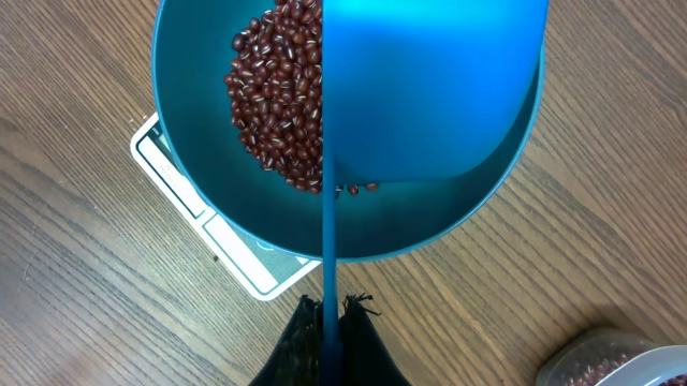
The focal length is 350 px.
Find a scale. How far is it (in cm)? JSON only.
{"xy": [268, 269], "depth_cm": 24.5}
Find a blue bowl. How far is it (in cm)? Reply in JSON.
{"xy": [397, 218], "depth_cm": 18.4}
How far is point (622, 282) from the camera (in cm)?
25.1
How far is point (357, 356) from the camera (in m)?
0.063
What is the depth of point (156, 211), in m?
0.263
